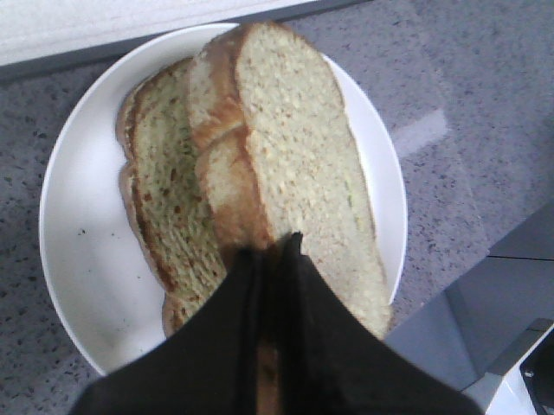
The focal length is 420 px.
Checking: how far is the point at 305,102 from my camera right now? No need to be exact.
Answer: around 16 centimeters
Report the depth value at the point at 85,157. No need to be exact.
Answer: around 18 centimeters
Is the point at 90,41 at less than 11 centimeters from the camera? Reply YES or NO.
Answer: NO
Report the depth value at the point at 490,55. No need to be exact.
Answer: around 33 centimeters
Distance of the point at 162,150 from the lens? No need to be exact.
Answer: around 17 centimeters
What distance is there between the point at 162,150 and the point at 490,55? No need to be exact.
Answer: around 27 centimeters
